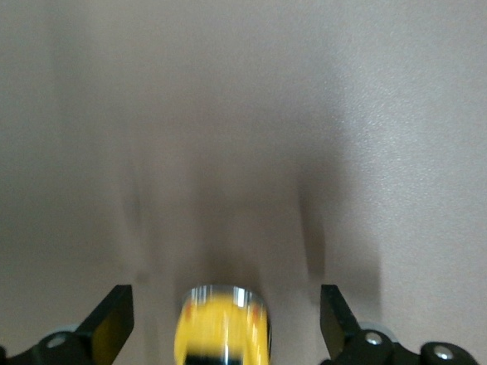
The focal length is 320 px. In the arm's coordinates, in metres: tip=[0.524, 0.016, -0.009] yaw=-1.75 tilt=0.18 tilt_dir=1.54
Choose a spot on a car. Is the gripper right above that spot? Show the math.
Car: pixel (221, 335)
Spot straight below the gripper: (227, 291)
Error right in the picture ≈ 0.006 m
Error up in the picture ≈ -0.003 m
Picture right, in the arm's axes = (cos(yaw), sin(yaw)) = (cos(-1.75), sin(-1.75)) = (-0.178, -0.984)
Picture up, in the arm's axes = (-sin(yaw), cos(yaw)) = (0.984, -0.178)
Move = error right * picture right + error up * picture up = 0.006 * (-0.178, -0.984) + (-0.003) * (0.984, -0.178) = (-0.004, -0.005) m
Goal = tip + move = (0.524, 0.016) + (-0.004, -0.005) = (0.520, 0.011) m
Length of the move = sqrt((-0.004)^2 + (-0.005)^2) = 0.006 m
Lined up (within 0.02 m)? 0.006 < 0.02, so yes
